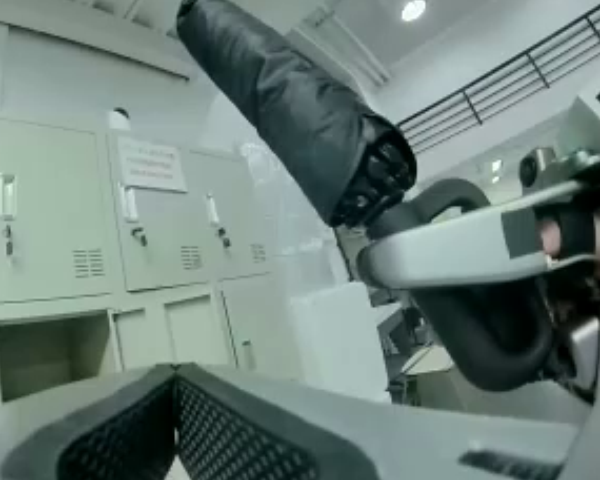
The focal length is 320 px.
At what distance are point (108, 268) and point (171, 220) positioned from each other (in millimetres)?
232

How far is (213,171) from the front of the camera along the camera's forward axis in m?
0.989

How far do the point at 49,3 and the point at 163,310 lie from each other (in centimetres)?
159.0

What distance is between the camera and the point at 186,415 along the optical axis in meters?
0.093

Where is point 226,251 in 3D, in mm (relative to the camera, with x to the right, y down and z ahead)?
(-211, 36, 927)

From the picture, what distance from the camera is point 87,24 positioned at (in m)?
1.106

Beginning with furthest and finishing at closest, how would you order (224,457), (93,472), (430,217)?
(430,217)
(224,457)
(93,472)

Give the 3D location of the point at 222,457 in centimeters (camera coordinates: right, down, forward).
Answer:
(-1.7, 6.2, 8.0)

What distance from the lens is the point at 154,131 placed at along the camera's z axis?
1.437 meters

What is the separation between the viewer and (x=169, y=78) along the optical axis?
165.1 cm

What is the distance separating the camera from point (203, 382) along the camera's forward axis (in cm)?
9.6

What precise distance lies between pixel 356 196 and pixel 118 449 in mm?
151

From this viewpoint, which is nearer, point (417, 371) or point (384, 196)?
point (384, 196)

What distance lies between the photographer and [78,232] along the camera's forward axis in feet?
1.828

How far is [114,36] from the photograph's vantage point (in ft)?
4.058

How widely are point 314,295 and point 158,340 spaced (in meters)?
0.723

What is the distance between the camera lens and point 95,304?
0.554 metres

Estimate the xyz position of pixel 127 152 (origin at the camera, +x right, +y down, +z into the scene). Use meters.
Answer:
(-0.434, -0.230, 0.717)

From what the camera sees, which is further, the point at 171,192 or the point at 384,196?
the point at 171,192

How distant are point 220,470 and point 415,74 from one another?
276.29 inches

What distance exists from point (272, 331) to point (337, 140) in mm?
893

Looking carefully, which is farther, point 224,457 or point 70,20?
point 70,20

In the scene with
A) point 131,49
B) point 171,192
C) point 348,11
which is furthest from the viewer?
point 348,11
